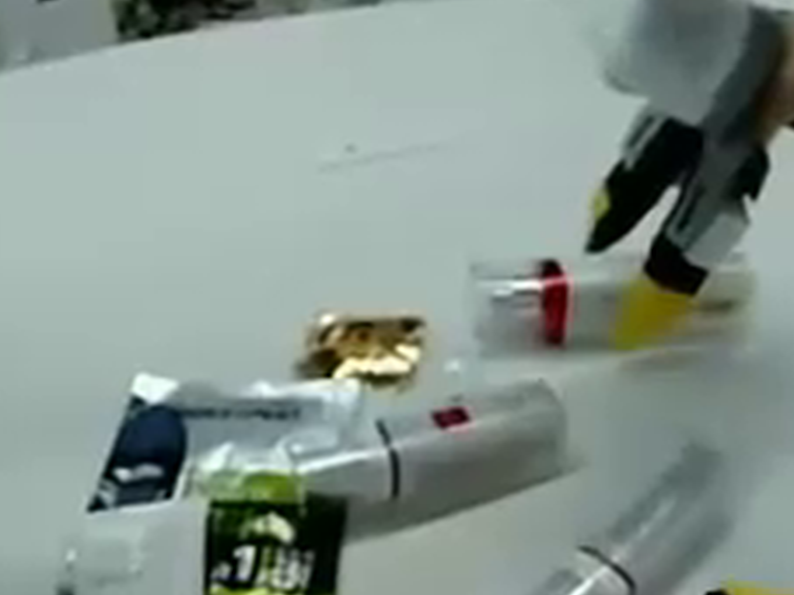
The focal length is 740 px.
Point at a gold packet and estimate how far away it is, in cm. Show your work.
Pixel: (372, 351)
Edge pixels: (302, 351), (421, 351)
Apparent size = 421 − 302 = 119 px
Actual size ≈ 6.5 cm
Depth = focal length × actual size ÷ apparent size = 740 × 6.5 ÷ 119 = 40.4 cm
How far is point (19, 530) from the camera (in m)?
0.308
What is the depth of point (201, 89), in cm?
85.9
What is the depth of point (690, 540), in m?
0.257
